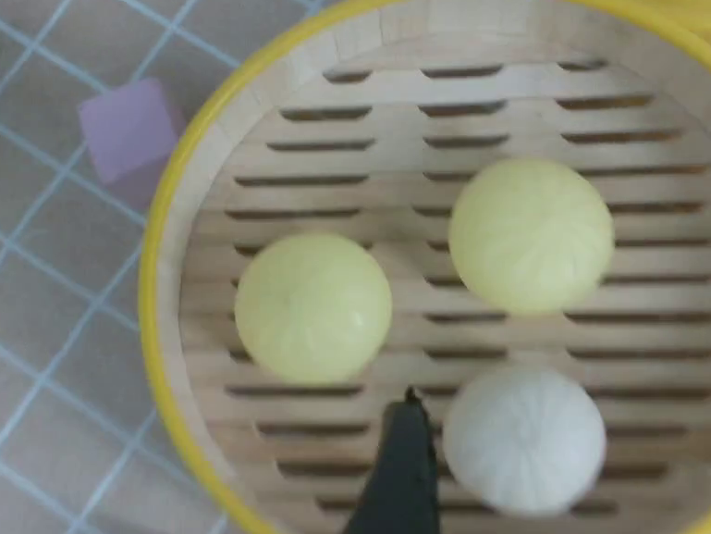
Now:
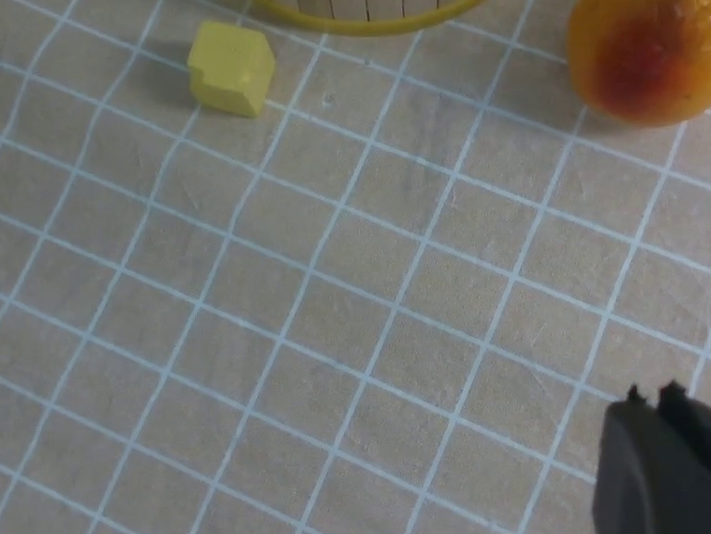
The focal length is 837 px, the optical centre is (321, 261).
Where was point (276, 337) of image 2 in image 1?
out of view
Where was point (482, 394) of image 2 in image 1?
out of view
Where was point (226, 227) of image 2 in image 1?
out of view
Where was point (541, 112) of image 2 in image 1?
out of view
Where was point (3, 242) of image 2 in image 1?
out of view
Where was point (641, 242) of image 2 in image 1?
out of view
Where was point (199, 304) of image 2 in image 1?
out of view
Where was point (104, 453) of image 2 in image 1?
out of view
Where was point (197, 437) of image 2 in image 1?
out of view
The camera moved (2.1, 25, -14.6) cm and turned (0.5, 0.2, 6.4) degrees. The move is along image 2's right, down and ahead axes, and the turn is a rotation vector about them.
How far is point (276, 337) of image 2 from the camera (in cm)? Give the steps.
Match in image 1: out of view, so can't triangulate
Estimated depth ≈ 43.5 cm
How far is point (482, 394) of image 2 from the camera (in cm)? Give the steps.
Match in image 1: out of view, so can't triangulate
Estimated depth ≈ 41.5 cm
